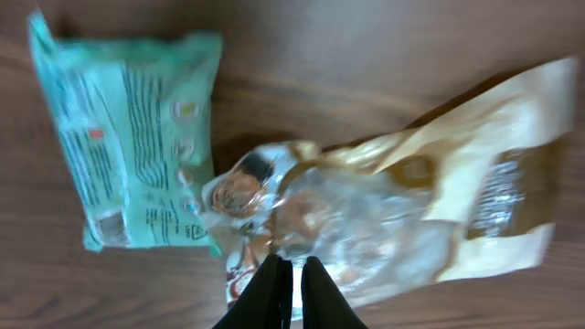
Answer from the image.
Prompt: Taking 0.1 m as the threshold, is the spot at pixel 370,179 beyond it from the camera? Answer yes or no.
Response: yes

Prompt: Please tell me the depth of the spot at pixel 518,155 as seen from the camera. Give it in meters.
Response: about 0.182 m

Prompt: The spot at pixel 370,179 is how far from the spot at pixel 26,129 (meters)?
Response: about 0.187 m

Prompt: Is the spot at pixel 182,137 nearer to the camera than the spot at pixel 335,109, or the other way round?
Response: the spot at pixel 182,137

Prompt: How far is the spot at pixel 547,58 from where the picture was taken (meters)?
Response: about 0.166 m

Prompt: What's the distance to the spot at pixel 231,159 from the camera position (meters)?
Response: about 0.173 m

Prompt: What's the camera depth reading for the spot at pixel 26,129 (meters)?
Response: about 0.155 m

